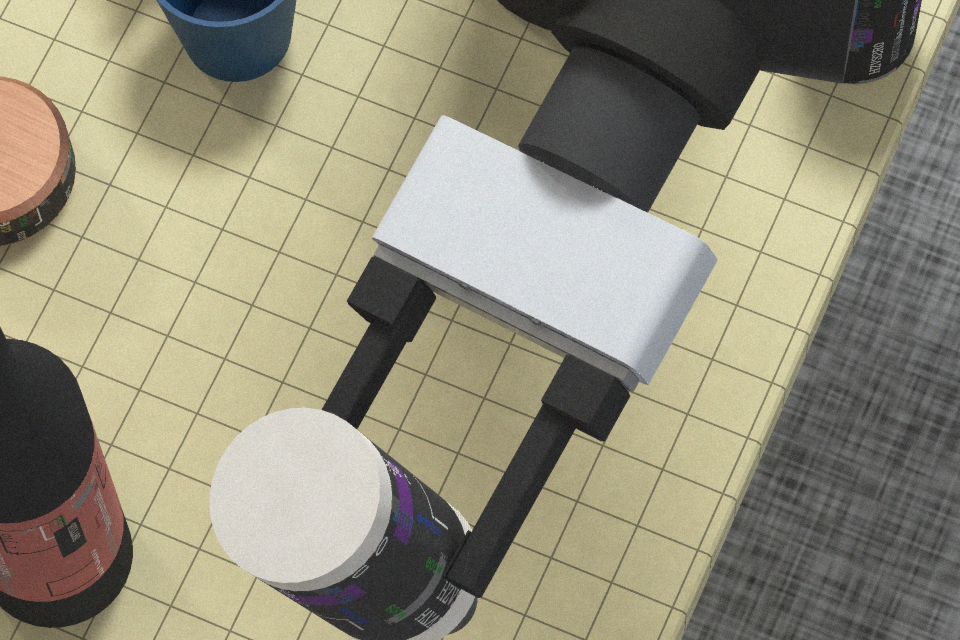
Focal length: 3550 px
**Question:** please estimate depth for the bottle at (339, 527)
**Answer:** 1.31 m

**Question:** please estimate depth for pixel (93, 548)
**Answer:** 1.68 m

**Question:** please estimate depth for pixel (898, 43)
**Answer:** 1.83 m

